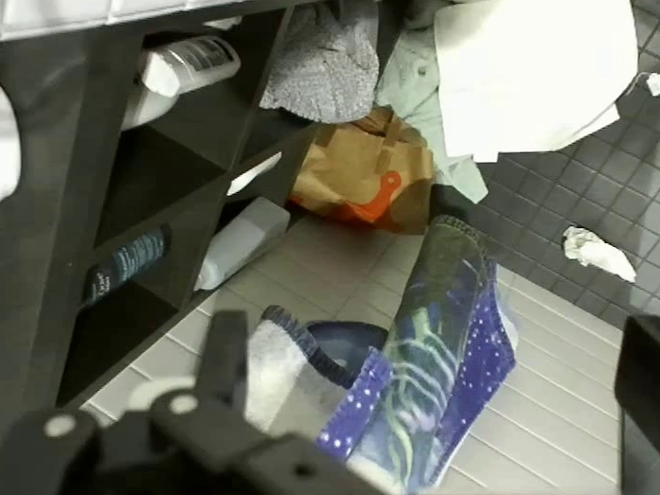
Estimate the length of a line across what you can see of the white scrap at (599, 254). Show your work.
Physical size ≈ 14.7 cm
Opposite edges: (564, 237), (635, 272)
Size in the image = √((635 - 564)² + (272 - 237)²) = 79 px
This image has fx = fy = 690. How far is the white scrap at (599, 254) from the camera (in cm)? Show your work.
Depth = focal length × physical size / size in the image = 690 × 14.7 / 79 = 128.4 cm
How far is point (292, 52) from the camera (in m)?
0.867
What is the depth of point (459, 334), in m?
0.727
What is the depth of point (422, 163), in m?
1.100
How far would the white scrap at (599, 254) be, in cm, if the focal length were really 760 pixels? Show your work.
Depth = focal length × physical size / size in the image = 760 × 14.7 / 79 = 141.4 cm
